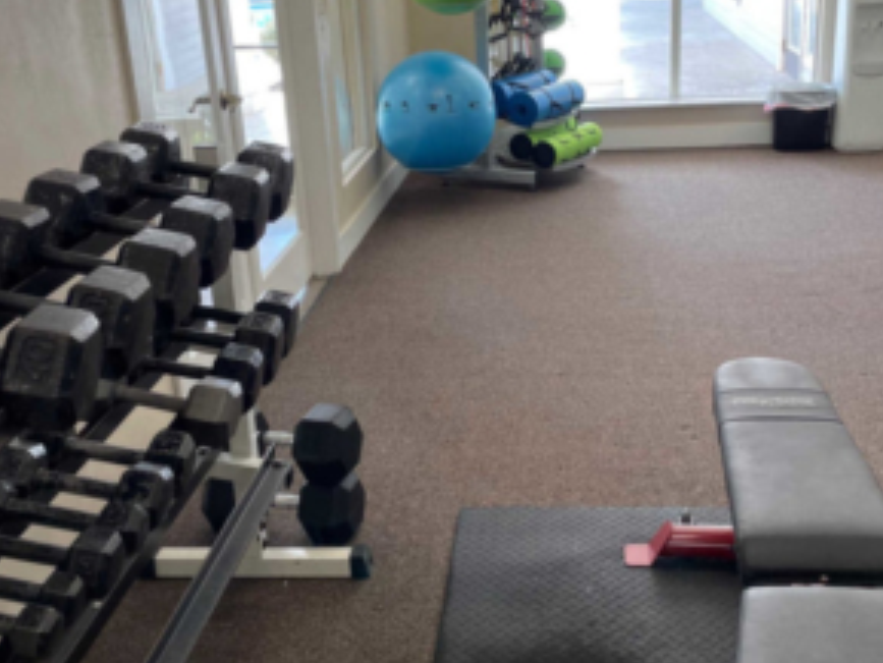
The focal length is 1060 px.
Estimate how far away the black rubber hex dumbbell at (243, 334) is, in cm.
182.3
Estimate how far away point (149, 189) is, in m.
1.864
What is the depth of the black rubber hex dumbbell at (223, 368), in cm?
174.6
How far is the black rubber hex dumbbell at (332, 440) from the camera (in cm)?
249.0
